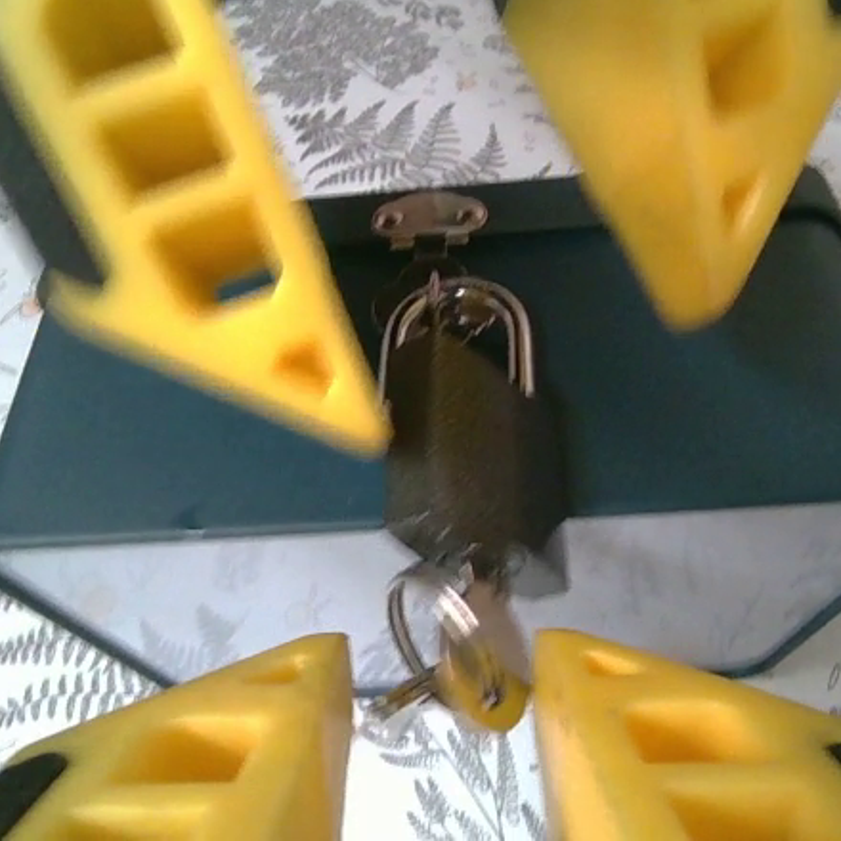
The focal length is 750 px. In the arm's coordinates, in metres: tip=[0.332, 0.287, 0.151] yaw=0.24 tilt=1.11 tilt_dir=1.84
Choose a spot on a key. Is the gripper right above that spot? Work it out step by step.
Key: at (484, 675)
Going straight down, the gripper lands at: (443, 666)
Offset right in the image: about 0.006 m
Offset up in the image: about -0.001 m
Image right, in the arm's axes = (cos(yaw), sin(yaw)) = (cos(0.24), sin(0.24)) = (0.971, 0.238)
Image up, in the arm's axes = (-sin(yaw), cos(yaw)) = (-0.238, 0.971)
Move = offset right * image right + offset up * image up = 0.006 * (0.971, 0.238) + (-0.001) * (-0.238, 0.971) = (0.006, 0.000) m
New position = tip + move = (0.332, 0.287) + (0.006, 0.000) = (0.338, 0.287) m
Distance to move = sqrt(0.006^2 + 0.000^2) = 0.006 m
Lined up (within 0.02 m)? 0.006 < 0.02, so yes
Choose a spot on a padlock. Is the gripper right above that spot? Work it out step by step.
Padlock: at (476, 442)
Going straight down, the gripper lands at: (443, 666)
Offset right in the image: about 0.006 m
Offset up in the image: about 0.024 m
Image right, in the arm's axes = (cos(yaw), sin(yaw)) = (cos(0.24), sin(0.24)) = (0.971, 0.238)
Image up, in the arm's axes = (-sin(yaw), cos(yaw)) = (-0.238, 0.971)
Move = offset right * image right + offset up * image up = 0.006 * (0.971, 0.238) + 0.024 * (-0.238, 0.971) = (0.000, 0.025) m
New position = tip + move = (0.332, 0.287) + (0.000, 0.025) = (0.332, 0.312) m
Distance to move = sqrt(0.000^2 + 0.025^2) = 0.025 m
Lined up (within 0.02 m)? 0.025 >= 0.02, so no
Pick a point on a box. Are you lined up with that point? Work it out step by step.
Box: at (734, 404)
Going straight down, the gripper lands at: (443, 666)
Offset right in the image: about 0.050 m
Offset up in the image: about 0.044 m
Image right, in the arm's axes = (cos(yaw), sin(yaw)) = (cos(0.24), sin(0.24)) = (0.971, 0.238)
Image up, in the arm's axes = (-sin(yaw), cos(yaw)) = (-0.238, 0.971)
Move = offset right * image right + offset up * image up = 0.050 * (0.971, 0.238) + 0.044 * (-0.238, 0.971) = (0.038, 0.055) m
New position = tip + move = (0.332, 0.287) + (0.038, 0.055) = (0.370, 0.342) m
Distance to move = sqrt(0.038^2 + 0.055^2) = 0.067 m
Lined up (within 0.02 m)? 0.067 >= 0.02, so no
